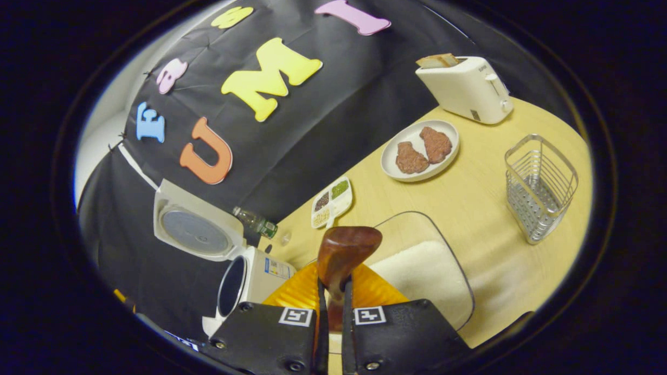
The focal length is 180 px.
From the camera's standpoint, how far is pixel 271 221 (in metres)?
0.831

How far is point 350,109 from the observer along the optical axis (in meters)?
0.569

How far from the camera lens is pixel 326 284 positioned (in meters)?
0.098

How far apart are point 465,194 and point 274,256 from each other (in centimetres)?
63.3

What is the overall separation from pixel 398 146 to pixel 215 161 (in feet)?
2.480

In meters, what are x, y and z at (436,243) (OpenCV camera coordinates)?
(0.158, 0.096, 0.219)

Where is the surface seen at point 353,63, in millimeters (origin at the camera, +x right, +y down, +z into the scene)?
(73, -504, 466)

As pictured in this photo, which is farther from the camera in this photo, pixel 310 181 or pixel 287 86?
pixel 310 181

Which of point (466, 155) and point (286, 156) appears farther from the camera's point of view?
point (286, 156)

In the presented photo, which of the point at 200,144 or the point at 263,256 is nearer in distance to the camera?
the point at 263,256

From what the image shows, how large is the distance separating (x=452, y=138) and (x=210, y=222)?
57.4 centimetres

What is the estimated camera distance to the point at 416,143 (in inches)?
16.33

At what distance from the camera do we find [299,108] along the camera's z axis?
0.573 metres

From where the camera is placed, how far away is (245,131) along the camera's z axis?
2.009 feet

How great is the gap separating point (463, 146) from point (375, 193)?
256 mm

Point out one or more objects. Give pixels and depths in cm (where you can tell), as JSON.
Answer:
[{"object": "wooden spoon", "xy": [344, 252], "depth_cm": 7.9}, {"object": "plate", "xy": [421, 150], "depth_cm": 38.6}, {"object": "white toaster", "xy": [467, 88]}, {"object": "wire chopstick holder", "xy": [540, 186]}, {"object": "table", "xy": [469, 210], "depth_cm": 21.1}]

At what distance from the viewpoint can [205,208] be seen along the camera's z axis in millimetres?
273

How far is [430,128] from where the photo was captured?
0.389 metres
